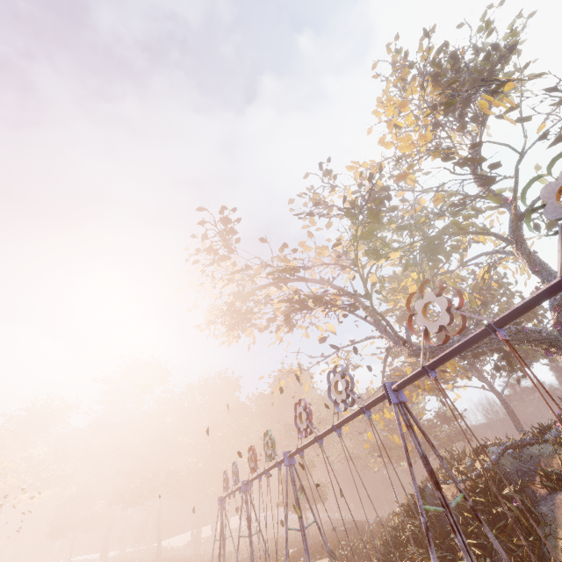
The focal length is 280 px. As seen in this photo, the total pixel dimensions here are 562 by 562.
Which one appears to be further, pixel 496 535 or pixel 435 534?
pixel 435 534

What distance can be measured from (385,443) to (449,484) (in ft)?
115

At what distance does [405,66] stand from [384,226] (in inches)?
525

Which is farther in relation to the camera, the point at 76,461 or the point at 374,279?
the point at 76,461

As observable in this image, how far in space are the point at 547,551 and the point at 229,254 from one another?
21.6 m

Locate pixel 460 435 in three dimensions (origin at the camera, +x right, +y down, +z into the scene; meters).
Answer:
(26.68, 22.90, 41.75)

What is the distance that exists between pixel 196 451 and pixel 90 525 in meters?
24.2

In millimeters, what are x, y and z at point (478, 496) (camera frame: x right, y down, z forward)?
(8161, 8925, 11633)

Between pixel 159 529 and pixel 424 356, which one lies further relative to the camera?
pixel 159 529

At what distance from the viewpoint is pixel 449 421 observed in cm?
4200

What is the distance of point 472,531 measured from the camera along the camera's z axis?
1076cm

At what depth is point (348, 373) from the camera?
7199 mm

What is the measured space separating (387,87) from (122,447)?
70.9 m

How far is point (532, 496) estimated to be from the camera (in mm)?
11039

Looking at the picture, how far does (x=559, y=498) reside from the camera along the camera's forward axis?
9.47 meters

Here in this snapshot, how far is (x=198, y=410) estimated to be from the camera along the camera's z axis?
66.9 metres

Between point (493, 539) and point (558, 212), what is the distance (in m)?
5.14

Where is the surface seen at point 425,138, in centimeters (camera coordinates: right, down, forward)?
(1137, -1123, 2211)

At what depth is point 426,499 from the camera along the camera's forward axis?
40.8ft

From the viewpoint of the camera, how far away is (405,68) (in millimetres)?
21203

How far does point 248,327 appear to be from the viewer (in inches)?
1178

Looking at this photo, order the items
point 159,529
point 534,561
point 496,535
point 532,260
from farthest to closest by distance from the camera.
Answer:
1. point 159,529
2. point 532,260
3. point 496,535
4. point 534,561

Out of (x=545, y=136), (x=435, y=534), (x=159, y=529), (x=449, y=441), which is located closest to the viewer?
(x=435, y=534)
